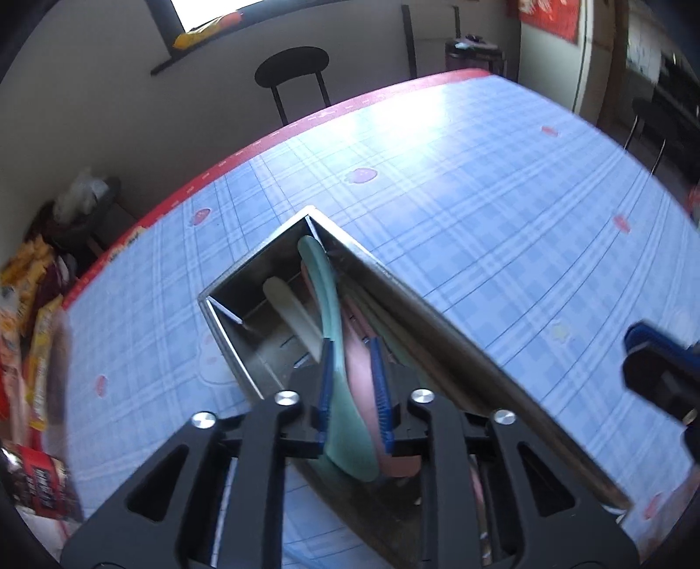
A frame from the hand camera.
how far is the spot at (224, 236) from the spot at (165, 358) in real life
Roughly is fine.

roughly 13 cm

Which object has the greater depth, the spot at (311, 397) or the spot at (564, 250)?

the spot at (564, 250)

Check if the spot at (445, 403) is closer to camera than the spot at (171, 145).

yes

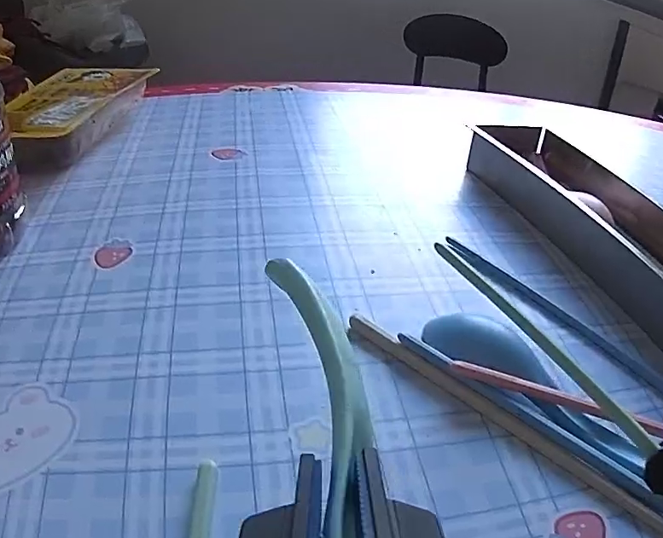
how far is the spot at (590, 319) from the spot at (503, 399) in real life
Roughly is fine.

roughly 11 cm

Which object has the greater depth, the spot at (590, 319) or the spot at (503, 399)?

the spot at (590, 319)

Check if the spot at (444, 526) is closer to camera than the spot at (371, 235).

yes

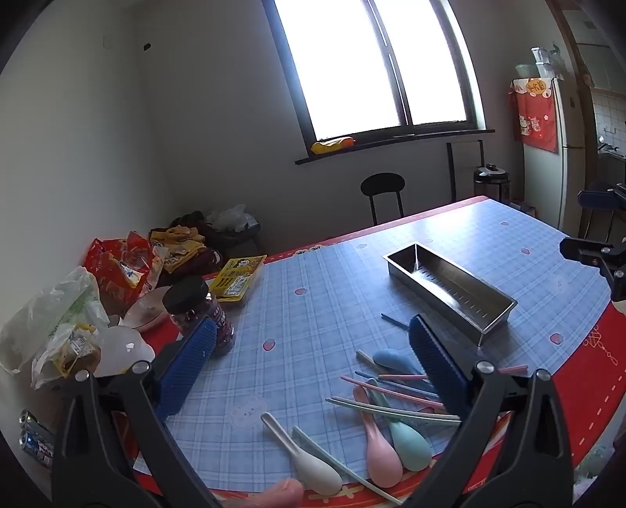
how far is the spot at (301, 241) from the spot at (339, 75) in real life
Roughly is fine.

roughly 112 cm

Which object has the greater depth, the spot at (429, 78) or the spot at (500, 211)?

the spot at (429, 78)

Check if the spot at (359, 124) is closer to camera than the spot at (186, 378).

no

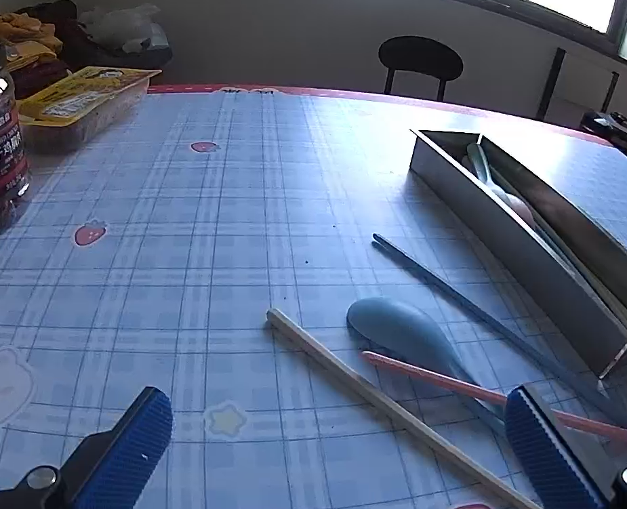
how far is the spot at (211, 261) from the spot at (119, 75) in real life
Roughly is fine.

roughly 35 cm

Which object has the greater depth, the spot at (211, 261) or the spot at (350, 29)?

the spot at (350, 29)

Check if the spot at (264, 164) is closer to camera than the spot at (453, 57).

yes

